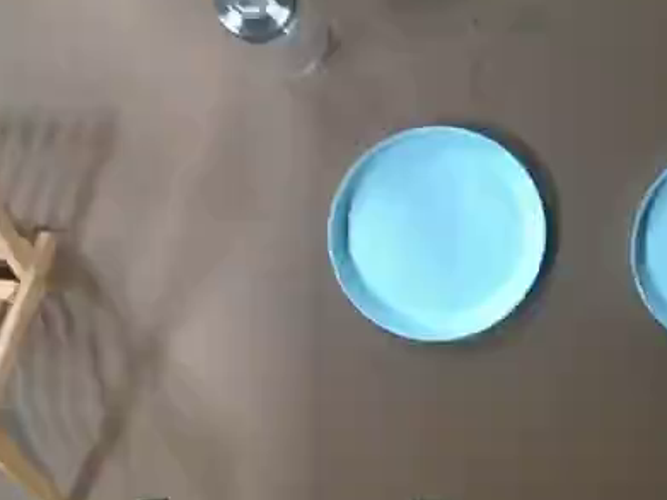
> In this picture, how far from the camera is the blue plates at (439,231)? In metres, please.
I'd say 0.591 m.
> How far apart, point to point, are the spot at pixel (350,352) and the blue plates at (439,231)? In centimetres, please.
13.8 cm
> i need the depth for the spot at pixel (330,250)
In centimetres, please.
About 58.9 cm from the camera.
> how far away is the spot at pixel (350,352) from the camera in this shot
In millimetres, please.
Depth: 613 mm.
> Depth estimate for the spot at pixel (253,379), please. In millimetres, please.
The camera is 626 mm from the spot at pixel (253,379).
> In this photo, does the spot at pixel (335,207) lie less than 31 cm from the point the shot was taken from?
No.
